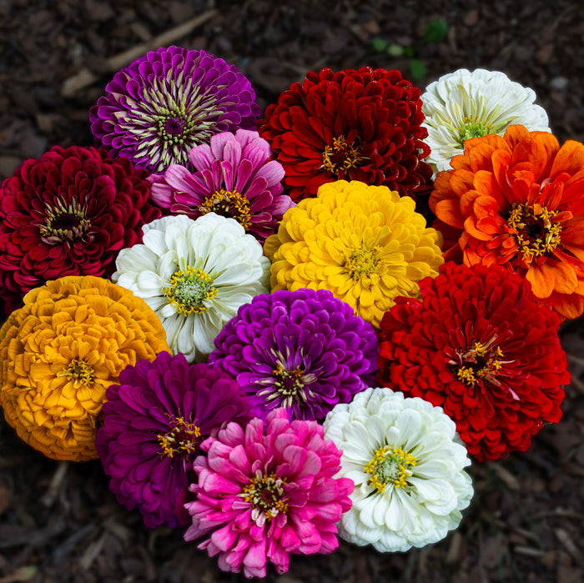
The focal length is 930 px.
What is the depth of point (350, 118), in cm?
57.5
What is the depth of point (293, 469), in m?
0.481
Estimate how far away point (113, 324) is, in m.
0.508
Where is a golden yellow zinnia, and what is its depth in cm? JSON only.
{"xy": [355, 247], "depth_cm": 54.2}
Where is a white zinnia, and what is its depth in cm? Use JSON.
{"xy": [402, 463], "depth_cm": 50.7}
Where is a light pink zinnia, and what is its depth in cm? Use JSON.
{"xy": [268, 495], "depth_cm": 48.2}
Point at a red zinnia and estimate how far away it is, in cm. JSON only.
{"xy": [477, 355], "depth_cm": 52.1}
